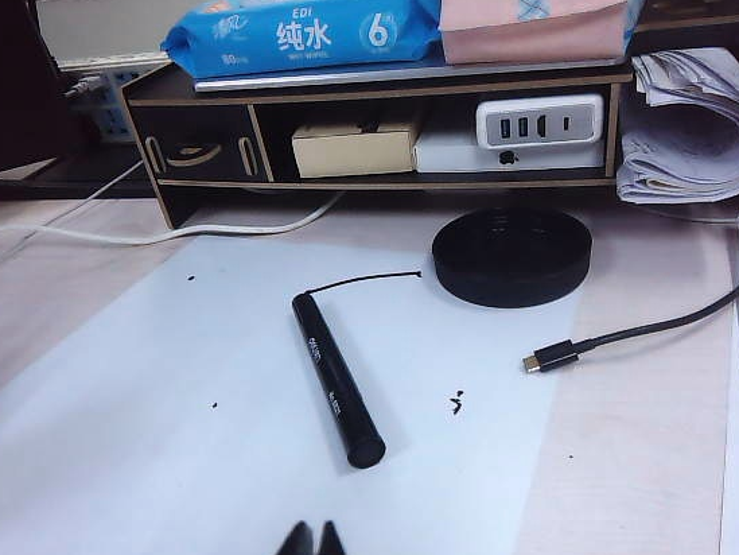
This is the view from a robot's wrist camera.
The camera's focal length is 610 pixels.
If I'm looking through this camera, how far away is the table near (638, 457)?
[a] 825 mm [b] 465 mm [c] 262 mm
[c] 262 mm
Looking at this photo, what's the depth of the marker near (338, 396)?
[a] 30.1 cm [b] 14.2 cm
[a] 30.1 cm
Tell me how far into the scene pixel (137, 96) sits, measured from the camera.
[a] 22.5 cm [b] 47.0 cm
[b] 47.0 cm
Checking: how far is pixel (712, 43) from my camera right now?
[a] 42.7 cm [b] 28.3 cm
[a] 42.7 cm
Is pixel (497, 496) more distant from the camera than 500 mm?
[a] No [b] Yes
[a] No
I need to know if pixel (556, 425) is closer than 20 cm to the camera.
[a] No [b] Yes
[a] No
